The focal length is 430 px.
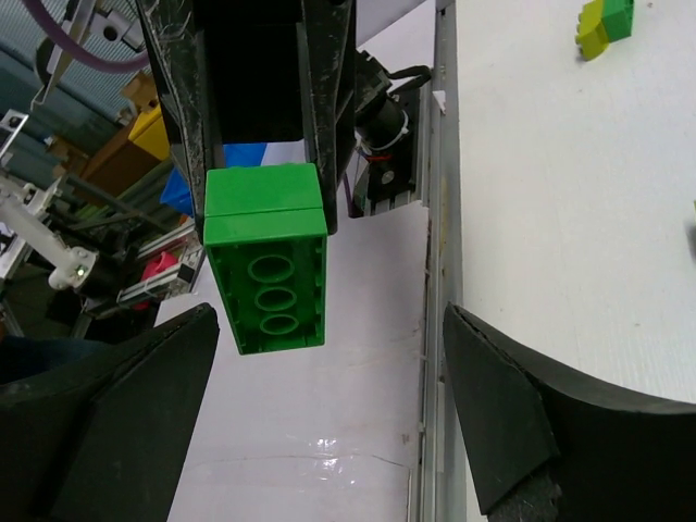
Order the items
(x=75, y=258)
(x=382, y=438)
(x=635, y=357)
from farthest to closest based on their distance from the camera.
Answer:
(x=75, y=258)
(x=382, y=438)
(x=635, y=357)

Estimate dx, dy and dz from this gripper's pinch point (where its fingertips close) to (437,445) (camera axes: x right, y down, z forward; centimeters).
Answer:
(8.2, 13.4, 20.8)

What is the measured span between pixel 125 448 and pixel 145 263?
98.2 cm

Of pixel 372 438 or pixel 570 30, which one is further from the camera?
pixel 570 30

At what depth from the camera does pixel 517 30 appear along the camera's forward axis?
532 millimetres

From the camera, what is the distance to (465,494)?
325mm

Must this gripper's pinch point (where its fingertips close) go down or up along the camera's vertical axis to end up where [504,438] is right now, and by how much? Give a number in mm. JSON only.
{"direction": "down", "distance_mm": 22}

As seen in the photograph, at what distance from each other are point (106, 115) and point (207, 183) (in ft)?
17.38

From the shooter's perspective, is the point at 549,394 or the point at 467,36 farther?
the point at 467,36

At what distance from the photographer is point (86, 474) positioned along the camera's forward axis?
0.251 ft

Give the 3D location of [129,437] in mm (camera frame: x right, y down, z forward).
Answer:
(-47, 37, 91)

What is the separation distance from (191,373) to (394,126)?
1.586 ft

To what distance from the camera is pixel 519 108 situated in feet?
1.54

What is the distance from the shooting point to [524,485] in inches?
3.32

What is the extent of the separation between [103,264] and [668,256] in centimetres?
104.4

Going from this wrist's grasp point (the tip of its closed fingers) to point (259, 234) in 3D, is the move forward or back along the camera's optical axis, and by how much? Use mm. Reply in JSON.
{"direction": "back", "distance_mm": 39}

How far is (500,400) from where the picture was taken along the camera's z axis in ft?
0.32

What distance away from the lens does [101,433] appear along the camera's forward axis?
3.18 inches

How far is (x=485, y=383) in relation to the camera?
0.11 m

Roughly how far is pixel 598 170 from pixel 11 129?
305.9 cm

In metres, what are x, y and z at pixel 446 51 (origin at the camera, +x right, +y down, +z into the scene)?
(0.143, -0.315, 0.618)

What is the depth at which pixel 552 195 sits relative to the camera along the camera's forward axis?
0.39 metres

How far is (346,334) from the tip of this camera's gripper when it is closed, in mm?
335

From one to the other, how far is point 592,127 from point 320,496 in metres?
0.43

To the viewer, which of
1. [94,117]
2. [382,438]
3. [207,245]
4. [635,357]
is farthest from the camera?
[94,117]

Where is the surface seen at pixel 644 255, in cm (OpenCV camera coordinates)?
(22.4, -0.9, 31.9)

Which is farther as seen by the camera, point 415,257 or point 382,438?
point 415,257
